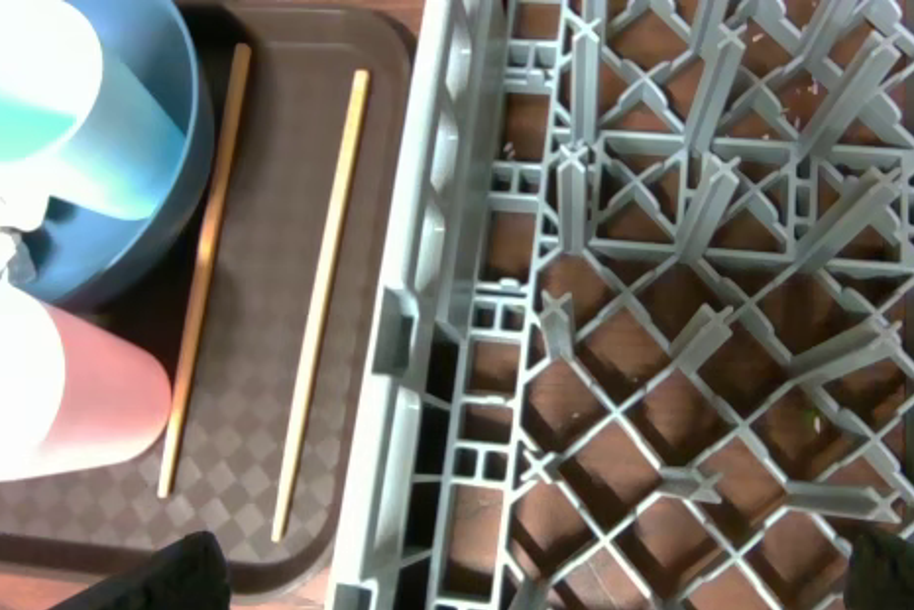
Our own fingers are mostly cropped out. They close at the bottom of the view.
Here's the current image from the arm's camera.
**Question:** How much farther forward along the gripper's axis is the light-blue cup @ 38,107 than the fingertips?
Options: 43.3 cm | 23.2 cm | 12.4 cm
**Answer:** 23.2 cm

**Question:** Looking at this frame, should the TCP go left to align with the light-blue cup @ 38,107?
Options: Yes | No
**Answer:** Yes

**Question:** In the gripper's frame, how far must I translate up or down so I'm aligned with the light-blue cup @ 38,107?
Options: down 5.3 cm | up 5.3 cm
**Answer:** up 5.3 cm

